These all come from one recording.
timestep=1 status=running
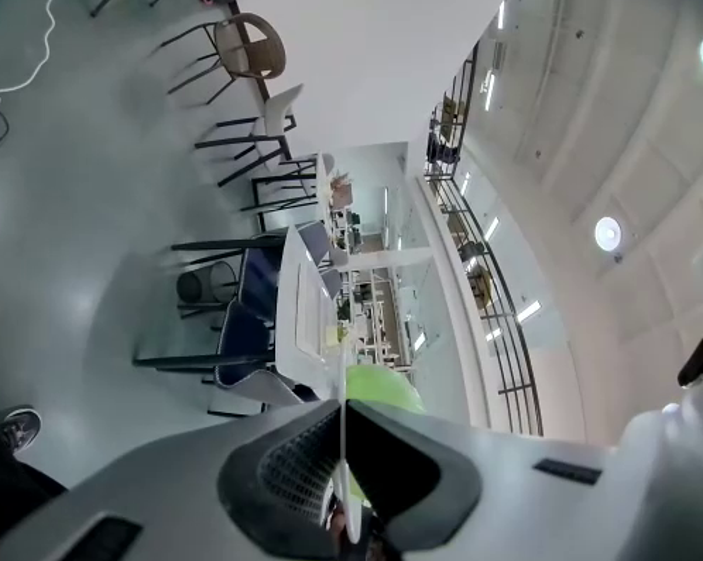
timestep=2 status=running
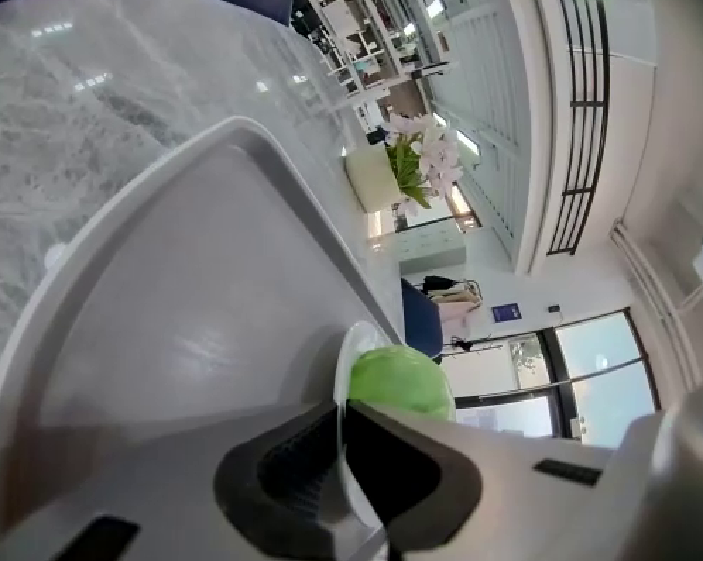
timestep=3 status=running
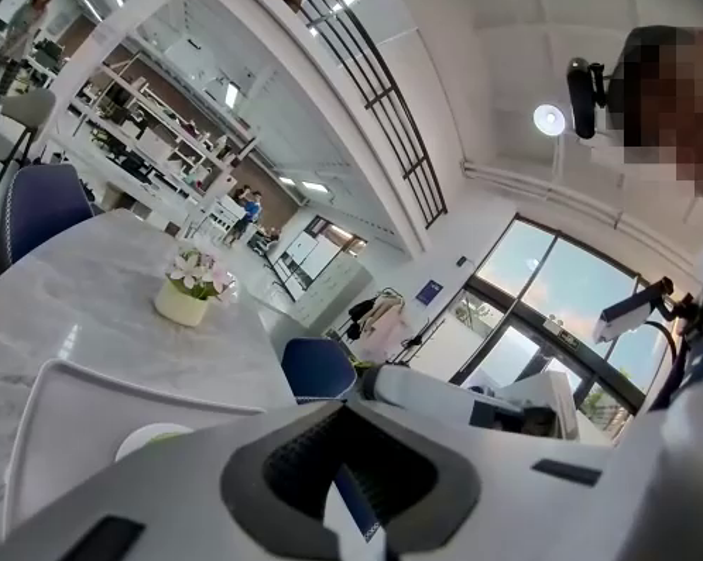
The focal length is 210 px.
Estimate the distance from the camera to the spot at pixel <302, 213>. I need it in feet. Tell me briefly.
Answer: It's about 20.5 feet away.
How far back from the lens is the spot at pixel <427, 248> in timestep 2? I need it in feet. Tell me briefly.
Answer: 12.9 feet, roughly.
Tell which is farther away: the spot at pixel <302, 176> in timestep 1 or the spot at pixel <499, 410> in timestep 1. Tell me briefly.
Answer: The spot at pixel <499, 410> in timestep 1 lies farther out.
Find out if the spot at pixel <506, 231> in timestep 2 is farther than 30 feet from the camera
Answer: no
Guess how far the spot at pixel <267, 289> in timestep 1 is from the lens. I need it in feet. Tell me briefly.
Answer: Depth: 4.0 feet.
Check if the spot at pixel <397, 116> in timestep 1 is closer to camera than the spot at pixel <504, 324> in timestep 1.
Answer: yes
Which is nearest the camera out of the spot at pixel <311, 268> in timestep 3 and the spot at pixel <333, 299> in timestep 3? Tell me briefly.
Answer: Going with the spot at pixel <333, 299> in timestep 3.
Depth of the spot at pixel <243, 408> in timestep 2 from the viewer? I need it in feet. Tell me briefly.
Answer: Roughly 0.3 feet.
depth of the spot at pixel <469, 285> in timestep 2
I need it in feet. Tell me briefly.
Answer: I'd estimate 10.5 feet.
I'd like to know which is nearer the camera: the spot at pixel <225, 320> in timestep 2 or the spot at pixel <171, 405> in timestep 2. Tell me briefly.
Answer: The spot at pixel <171, 405> in timestep 2 is closest.
